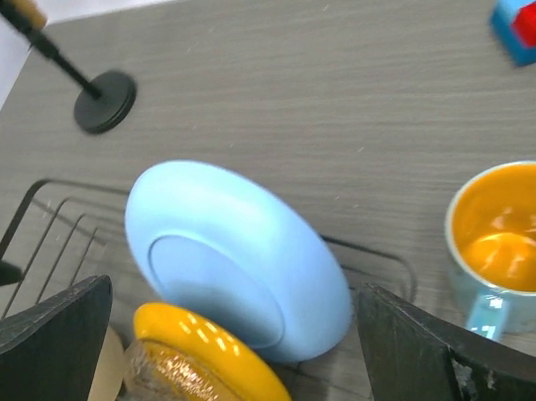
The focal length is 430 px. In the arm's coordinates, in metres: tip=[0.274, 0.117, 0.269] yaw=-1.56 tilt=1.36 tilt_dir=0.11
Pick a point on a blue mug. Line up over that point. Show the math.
Blue mug: at (529, 233)
Going straight down, the gripper lands at: (364, 381)
Error right in the picture ~ 0.140 m
Error up in the picture ~ 0.095 m
Picture right, in the arm's axes = (cos(yaw), sin(yaw)) = (cos(-1.56), sin(-1.56)) = (0.011, -1.000)
Picture up, in the arm's axes = (-sin(yaw), cos(yaw)) = (1.000, 0.011)
Move = error right * picture right + error up * picture up = 0.140 * (0.011, -1.000) + 0.095 * (1.000, 0.011) = (0.097, -0.139) m
Goal = tip + move = (0.274, 0.117) + (0.097, -0.139) = (0.371, -0.022) m
Length of the move = sqrt(0.097**2 + (-0.139)**2) = 0.169 m
Lined up already (within 0.02 m)? 0.169 >= 0.02, so no
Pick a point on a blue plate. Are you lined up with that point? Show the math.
Blue plate: at (236, 257)
Going straight down, the gripper lands at: (364, 381)
Error right in the picture ~ -0.043 m
Error up in the picture ~ 0.058 m
Picture right, in the arm's axes = (cos(yaw), sin(yaw)) = (cos(-1.56), sin(-1.56)) = (0.011, -1.000)
Picture up, in the arm's axes = (-sin(yaw), cos(yaw)) = (1.000, 0.011)
Move = error right * picture right + error up * picture up = -0.043 * (0.011, -1.000) + 0.058 * (1.000, 0.011) = (0.058, 0.044) m
Goal = tip + move = (0.274, 0.117) + (0.058, 0.044) = (0.332, 0.161) m
Length of the move = sqrt(0.058**2 + 0.044**2) = 0.073 m
Lined up (within 0.02 m)? 0.073 >= 0.02, so no
